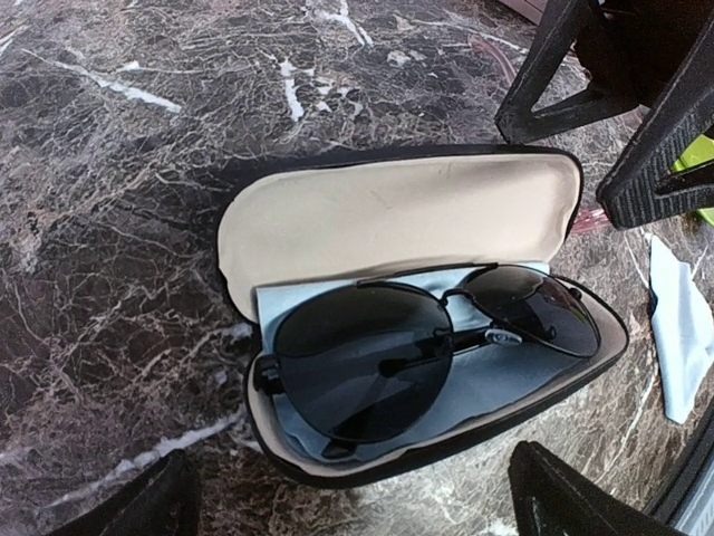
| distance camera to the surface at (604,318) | 14.2 cm |
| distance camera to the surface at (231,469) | 12.2 cm |
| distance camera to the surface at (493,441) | 15.3 cm |
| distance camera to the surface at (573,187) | 15.1 cm |
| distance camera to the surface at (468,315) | 14.2 cm |
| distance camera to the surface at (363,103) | 17.9 cm |
